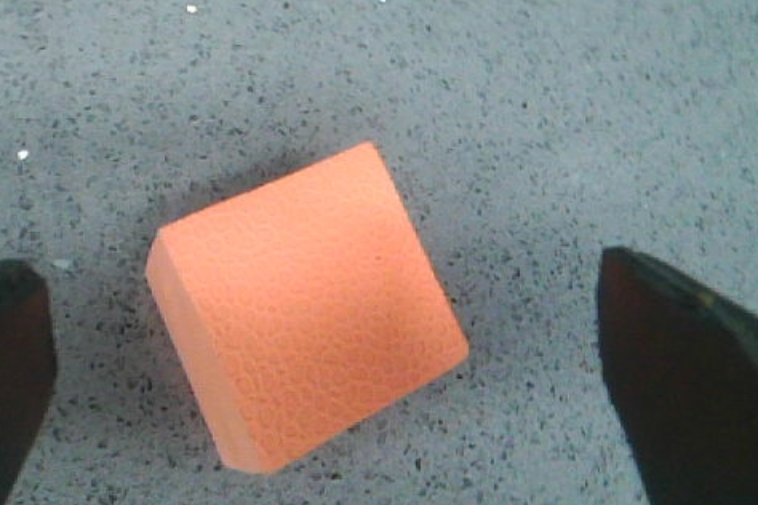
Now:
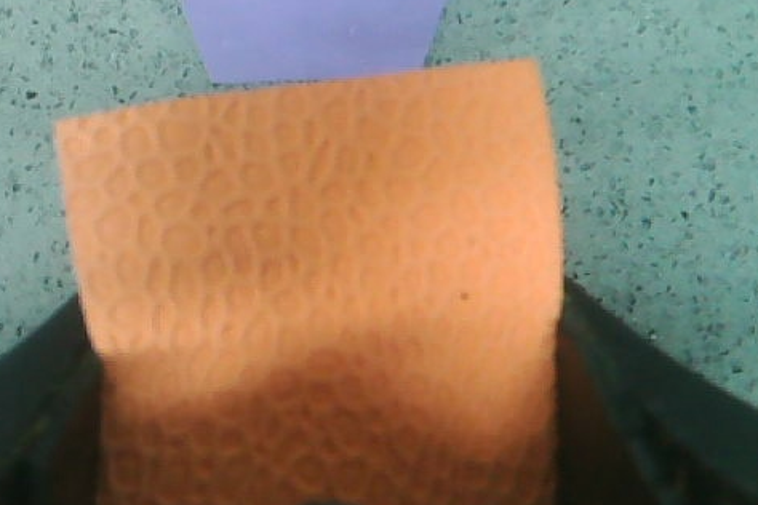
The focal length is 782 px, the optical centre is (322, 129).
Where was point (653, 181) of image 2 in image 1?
out of view
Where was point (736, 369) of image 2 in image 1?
hidden
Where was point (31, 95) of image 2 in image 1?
out of view
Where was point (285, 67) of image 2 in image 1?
out of view
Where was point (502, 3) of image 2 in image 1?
out of view
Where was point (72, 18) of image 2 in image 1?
out of view
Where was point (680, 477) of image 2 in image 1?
on the gripper
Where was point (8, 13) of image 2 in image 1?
out of view
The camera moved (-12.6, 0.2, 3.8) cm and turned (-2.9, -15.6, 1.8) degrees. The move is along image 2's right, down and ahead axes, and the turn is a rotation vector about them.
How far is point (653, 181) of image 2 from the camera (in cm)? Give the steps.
Same point in image 1: out of view, so can't triangulate
Depth ≈ 21.3 cm
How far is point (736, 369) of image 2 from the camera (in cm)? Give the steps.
Same point in image 1: hidden, so can't triangulate
Depth ≈ 19.8 cm
